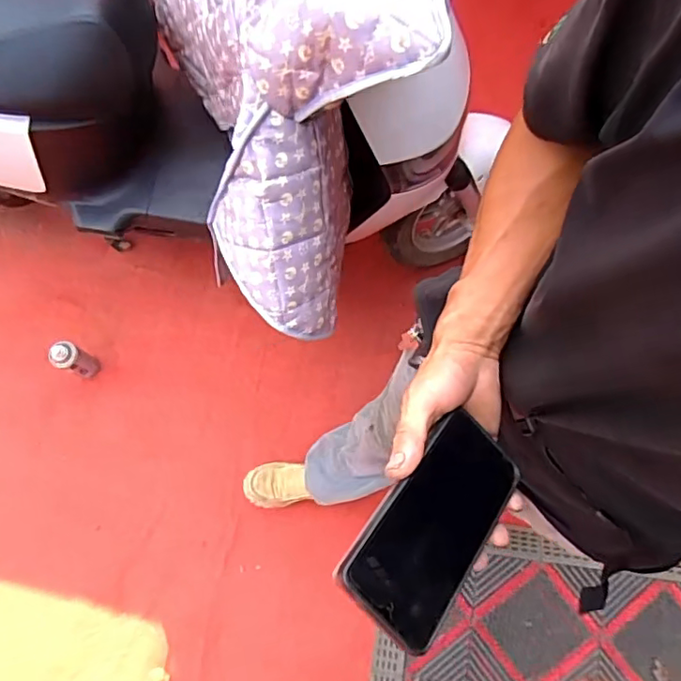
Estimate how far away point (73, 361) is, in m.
1.40
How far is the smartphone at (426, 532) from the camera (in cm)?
41.2
